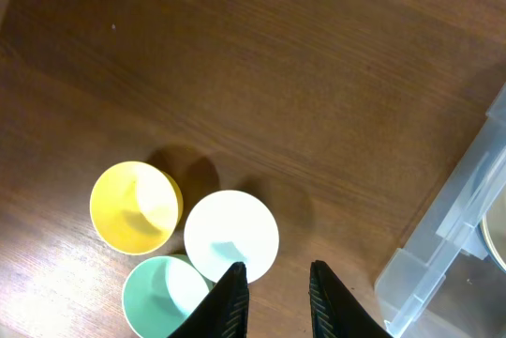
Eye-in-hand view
- Up or down in image to aim the jaws at the container @ 463,308: down
- L/R offset from the fingertips to the container @ 463,308 (cm; use signs: + is right): 24
- the container @ 463,308 approach-axis distance ahead of gripper (cm): 21
